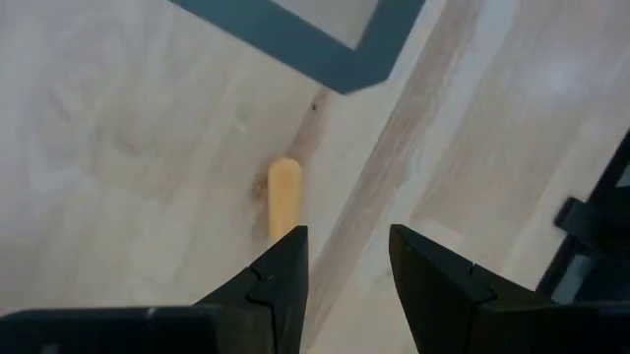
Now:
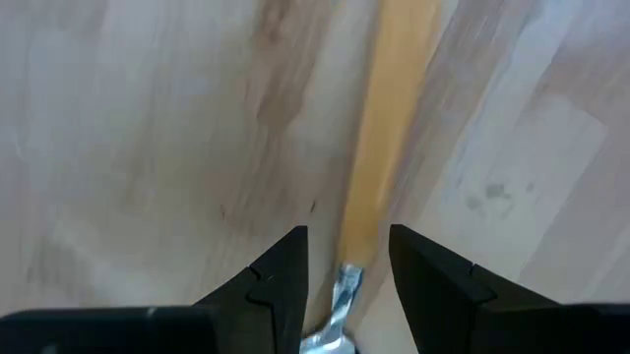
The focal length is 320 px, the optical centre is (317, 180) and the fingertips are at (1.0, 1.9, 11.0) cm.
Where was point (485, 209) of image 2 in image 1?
[386, 283]
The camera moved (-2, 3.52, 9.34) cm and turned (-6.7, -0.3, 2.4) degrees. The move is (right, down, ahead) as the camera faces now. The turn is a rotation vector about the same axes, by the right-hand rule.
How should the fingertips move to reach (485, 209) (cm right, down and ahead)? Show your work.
Match in image 1: (386, 283)
Lens distortion: small
Corrected for the turn = (386, 283) rotated by (6.7, 0.3, -2.4) degrees = (389, 240)
Shift in x = 389 - 485 = -96 px
Pixels from centre = 389 - 317 = 72 px
Depth = (focal length * move right - pixels from centre * move ahead) / shift = (320 * (-2) - 72 * 9.34) / (-96) = (-640 - 672.48) / (-96) = -1312.48 / (-96) = 13.7 cm
Right of the camera = (x - centre x) * depth / focal length = (485 - 317) * 13.7 / 320 = 7.2 cm
Down from the camera = (y - centre y) * depth / focal length = (209 - 180) * 13.7 / 320 = 1.2 cm
Offset = (right, down, depth) - fingertips = (7.2, 1.2, 13.7) - (1.0, 1.9, 11.0) = (6.2, -0.7, 2.7) cm
Would closing now pinch that exact spot? no
